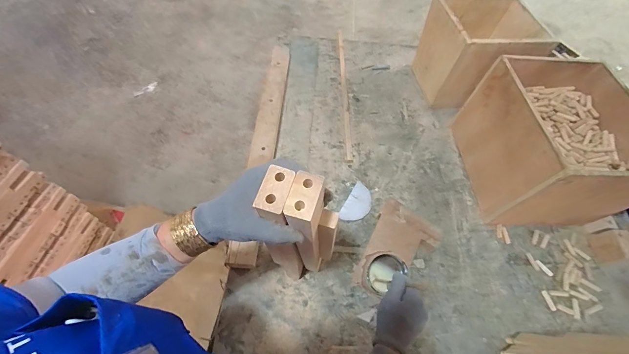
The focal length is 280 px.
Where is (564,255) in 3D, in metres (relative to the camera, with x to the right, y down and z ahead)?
(0.589, 0.185, 0.649)

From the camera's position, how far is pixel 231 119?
1789 millimetres

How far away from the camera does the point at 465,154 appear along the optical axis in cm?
77.0

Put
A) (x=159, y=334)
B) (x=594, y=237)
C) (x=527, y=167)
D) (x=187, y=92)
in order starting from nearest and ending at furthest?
(x=159, y=334)
(x=527, y=167)
(x=594, y=237)
(x=187, y=92)

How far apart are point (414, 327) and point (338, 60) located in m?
0.83

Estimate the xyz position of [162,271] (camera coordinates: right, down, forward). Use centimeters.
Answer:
(-17.8, 11.1, 32.4)

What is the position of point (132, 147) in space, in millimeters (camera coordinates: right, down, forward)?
(-1132, -180, 1708)

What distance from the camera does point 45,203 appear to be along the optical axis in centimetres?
95.9

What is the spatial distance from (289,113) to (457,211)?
0.53m

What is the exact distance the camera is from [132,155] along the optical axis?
1.69 m

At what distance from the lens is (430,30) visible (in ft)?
2.68

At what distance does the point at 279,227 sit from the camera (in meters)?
0.28

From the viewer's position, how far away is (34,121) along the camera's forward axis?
6.076ft

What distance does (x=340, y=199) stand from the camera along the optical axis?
2.241 ft

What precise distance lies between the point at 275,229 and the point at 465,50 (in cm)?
69.5

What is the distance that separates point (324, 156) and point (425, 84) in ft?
1.44

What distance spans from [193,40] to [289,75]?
177.5 centimetres

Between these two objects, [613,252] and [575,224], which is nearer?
[613,252]

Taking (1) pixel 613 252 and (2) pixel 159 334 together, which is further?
(1) pixel 613 252

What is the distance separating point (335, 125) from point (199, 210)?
569 millimetres

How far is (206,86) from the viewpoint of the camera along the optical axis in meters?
2.04

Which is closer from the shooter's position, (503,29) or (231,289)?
(231,289)

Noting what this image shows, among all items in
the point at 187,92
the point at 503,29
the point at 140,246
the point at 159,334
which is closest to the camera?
the point at 159,334
